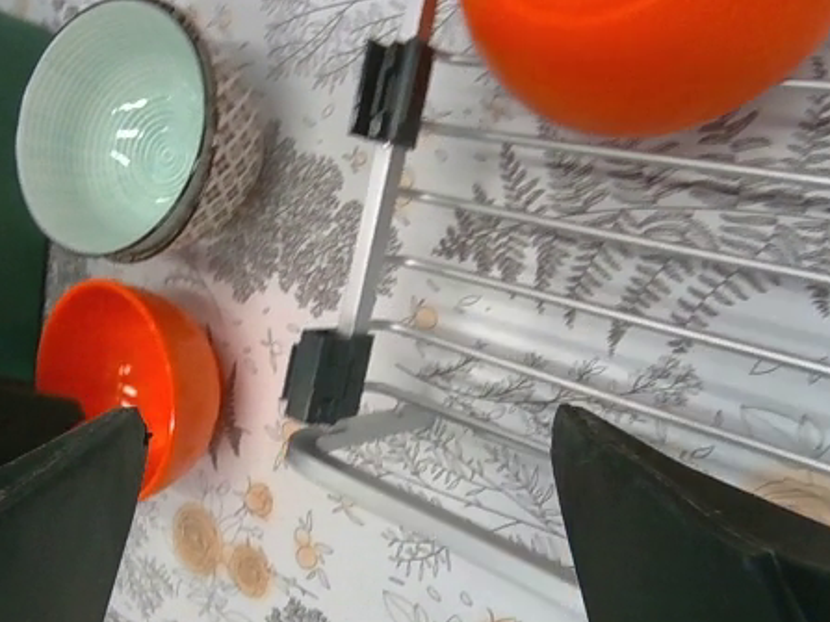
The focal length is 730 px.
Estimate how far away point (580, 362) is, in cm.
26.8
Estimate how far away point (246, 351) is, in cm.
37.0
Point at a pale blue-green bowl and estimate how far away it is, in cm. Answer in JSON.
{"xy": [119, 110], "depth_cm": 34.3}
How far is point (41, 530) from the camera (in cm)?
10.1
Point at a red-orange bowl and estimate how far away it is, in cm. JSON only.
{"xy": [119, 346], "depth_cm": 38.2}
